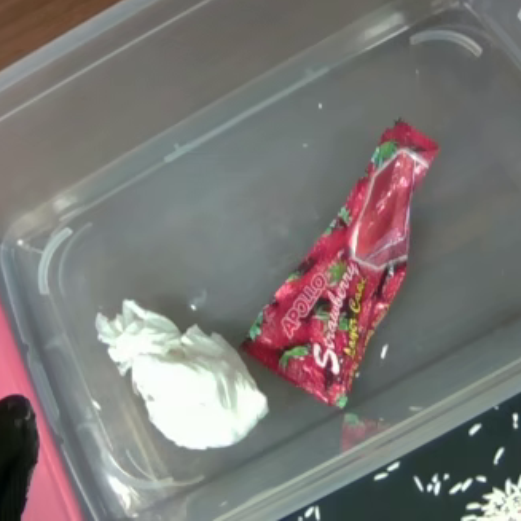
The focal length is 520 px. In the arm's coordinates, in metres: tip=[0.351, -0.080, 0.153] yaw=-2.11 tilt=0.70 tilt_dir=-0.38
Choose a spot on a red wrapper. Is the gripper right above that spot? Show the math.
Red wrapper: at (311, 332)
Going straight down, the gripper lands at: (327, 393)
Offset right in the picture ≈ -0.008 m
Offset up in the picture ≈ 0.028 m
Picture right, in the arm's axes = (cos(yaw), sin(yaw)) = (cos(-2.11), sin(-2.11)) = (-0.513, -0.858)
Picture up, in the arm's axes = (-sin(yaw), cos(yaw)) = (0.858, -0.513)
Move = offset right * picture right + offset up * picture up = -0.008 * (-0.513, -0.858) + 0.028 * (0.858, -0.513) = (0.028, -0.007) m
New position = tip + move = (0.351, -0.080) + (0.028, -0.007) = (0.379, -0.087) m
Length of the move = sqrt(0.028^2 + (-0.007)^2) = 0.029 m
Lined up (within 0.02 m)? 0.029 >= 0.02, so no
